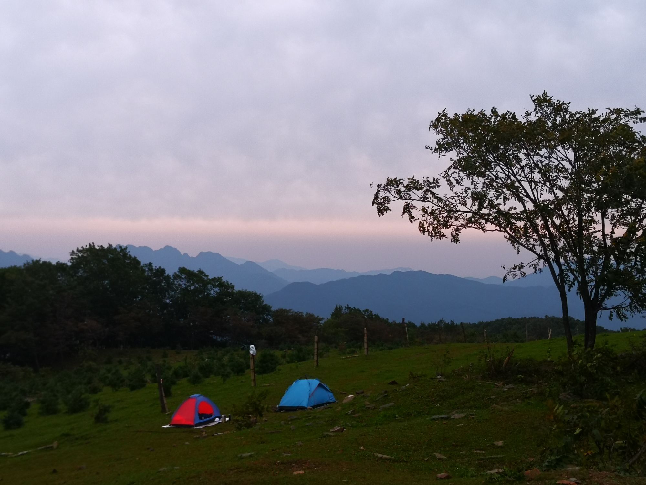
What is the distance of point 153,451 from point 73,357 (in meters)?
41.8

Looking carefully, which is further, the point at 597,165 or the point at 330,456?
the point at 597,165

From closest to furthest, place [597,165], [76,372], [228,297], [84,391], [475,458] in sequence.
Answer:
[475,458] → [597,165] → [84,391] → [76,372] → [228,297]

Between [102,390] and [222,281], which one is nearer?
[102,390]

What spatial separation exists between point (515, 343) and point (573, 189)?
2006 cm

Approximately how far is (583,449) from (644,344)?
1063cm

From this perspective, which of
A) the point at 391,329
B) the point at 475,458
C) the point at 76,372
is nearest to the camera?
the point at 475,458

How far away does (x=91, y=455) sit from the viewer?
1562cm

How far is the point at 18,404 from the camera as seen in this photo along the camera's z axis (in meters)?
24.5

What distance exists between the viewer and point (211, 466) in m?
11.0

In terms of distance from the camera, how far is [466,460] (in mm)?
9828

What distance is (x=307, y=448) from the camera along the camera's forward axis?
12.0m

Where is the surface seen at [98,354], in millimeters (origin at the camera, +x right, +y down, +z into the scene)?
(-21716, 10850, 51250)

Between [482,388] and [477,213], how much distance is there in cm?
526

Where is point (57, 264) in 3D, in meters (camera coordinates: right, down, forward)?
(-28.88, 2.41, 57.47)

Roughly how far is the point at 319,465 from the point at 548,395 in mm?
6779

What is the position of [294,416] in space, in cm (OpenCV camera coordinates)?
(-93, 561, 1709)

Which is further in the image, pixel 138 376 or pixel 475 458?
pixel 138 376

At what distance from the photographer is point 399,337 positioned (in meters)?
48.7

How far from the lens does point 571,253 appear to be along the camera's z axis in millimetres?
15172

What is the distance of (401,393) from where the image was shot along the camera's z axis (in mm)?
16781

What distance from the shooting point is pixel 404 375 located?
2295 cm

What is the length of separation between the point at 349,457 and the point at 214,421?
28.0ft
